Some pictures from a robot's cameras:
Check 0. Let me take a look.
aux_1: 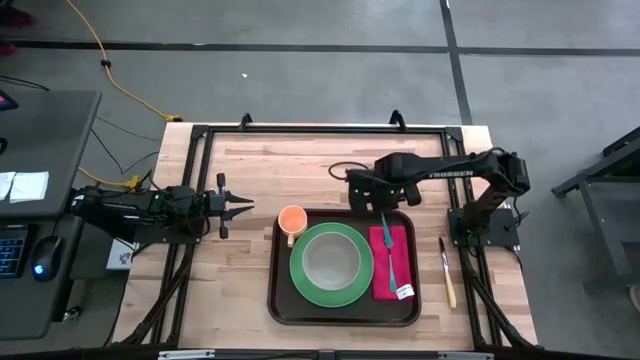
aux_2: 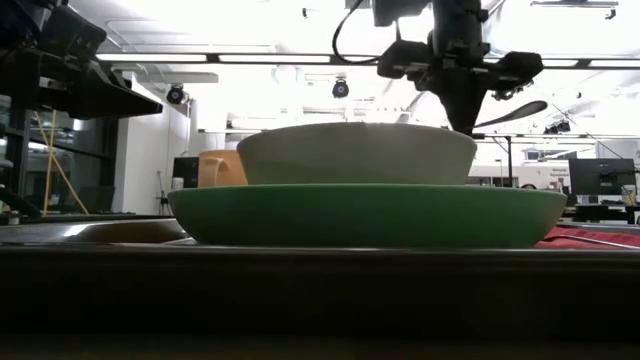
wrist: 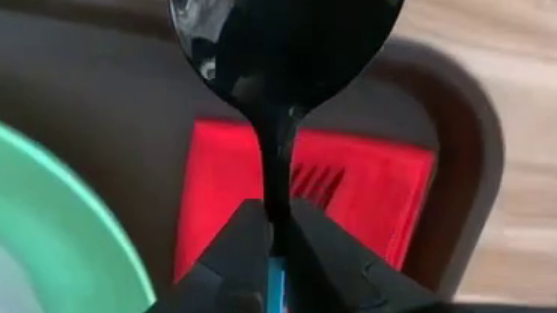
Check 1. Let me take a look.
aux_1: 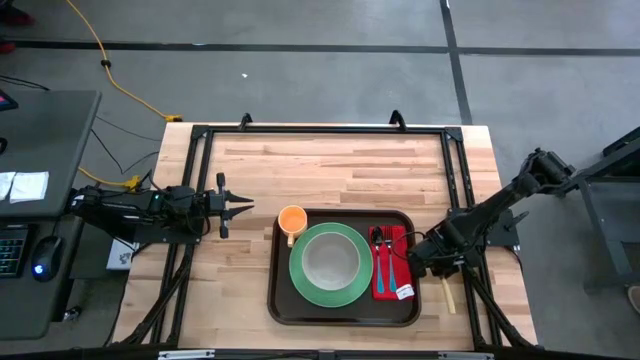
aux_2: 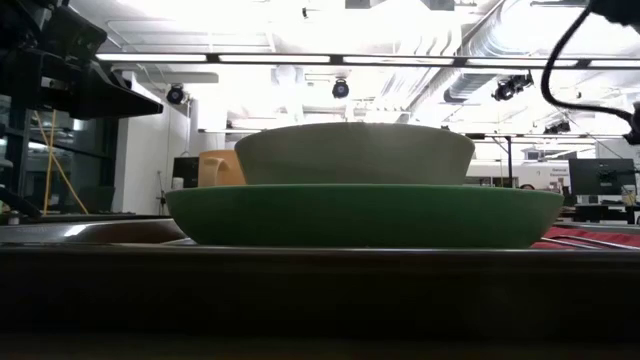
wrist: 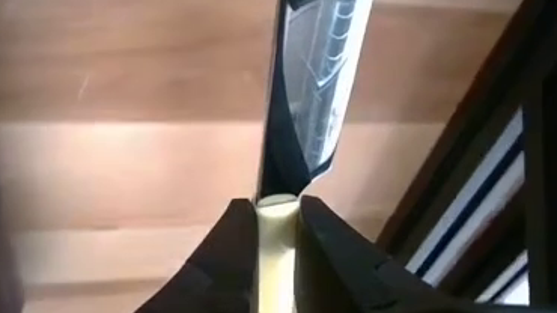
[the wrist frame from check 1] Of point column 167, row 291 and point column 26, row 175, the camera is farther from point column 26, row 175.
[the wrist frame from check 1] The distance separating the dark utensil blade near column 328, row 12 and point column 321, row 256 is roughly 3.9 cm.
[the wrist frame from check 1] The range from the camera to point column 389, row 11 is 13.9 cm.
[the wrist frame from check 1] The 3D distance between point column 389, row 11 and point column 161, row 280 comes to 14.3 cm.
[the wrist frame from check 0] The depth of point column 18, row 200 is 22.4 cm.
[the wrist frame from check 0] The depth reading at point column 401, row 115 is 24.2 cm.
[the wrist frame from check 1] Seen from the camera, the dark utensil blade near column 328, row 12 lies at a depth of 8.0 cm.
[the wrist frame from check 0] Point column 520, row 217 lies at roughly 28.0 cm from the camera.
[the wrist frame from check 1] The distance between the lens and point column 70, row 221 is 16.3 cm.
